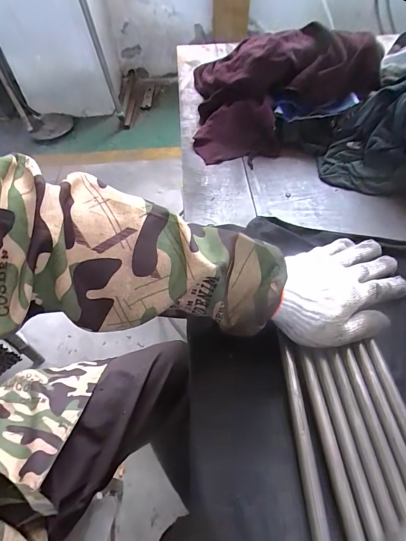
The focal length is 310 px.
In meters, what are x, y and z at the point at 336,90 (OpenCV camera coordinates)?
(0.233, -0.315, 0.545)

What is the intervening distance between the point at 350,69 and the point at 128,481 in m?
1.05

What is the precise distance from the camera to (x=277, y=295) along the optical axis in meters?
0.27

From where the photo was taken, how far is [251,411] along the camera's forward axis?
298 millimetres

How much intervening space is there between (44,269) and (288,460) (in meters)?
0.25

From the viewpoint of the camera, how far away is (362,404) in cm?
29.2

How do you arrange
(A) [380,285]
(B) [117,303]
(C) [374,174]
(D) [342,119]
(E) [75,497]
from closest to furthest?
(B) [117,303] < (A) [380,285] < (E) [75,497] < (C) [374,174] < (D) [342,119]

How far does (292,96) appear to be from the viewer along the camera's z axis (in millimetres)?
545

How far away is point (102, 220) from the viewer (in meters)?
0.23

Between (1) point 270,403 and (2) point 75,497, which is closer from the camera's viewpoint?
(1) point 270,403

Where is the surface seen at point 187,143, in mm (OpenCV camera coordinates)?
(-30, -238, 587)

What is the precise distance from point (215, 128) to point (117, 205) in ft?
1.34

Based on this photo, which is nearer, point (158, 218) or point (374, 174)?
point (158, 218)

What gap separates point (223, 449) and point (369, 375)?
15.7 centimetres

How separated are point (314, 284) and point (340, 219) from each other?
0.586 feet

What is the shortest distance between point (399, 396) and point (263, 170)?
0.38 metres

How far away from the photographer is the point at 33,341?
3.563 feet

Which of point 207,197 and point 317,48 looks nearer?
point 207,197

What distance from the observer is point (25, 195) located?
0.21 meters

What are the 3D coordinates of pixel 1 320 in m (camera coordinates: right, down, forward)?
(-0.131, 0.033, 0.204)

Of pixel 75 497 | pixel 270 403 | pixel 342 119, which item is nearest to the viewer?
pixel 270 403

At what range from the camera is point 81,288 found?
0.24 meters

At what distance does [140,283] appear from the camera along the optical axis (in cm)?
24.5
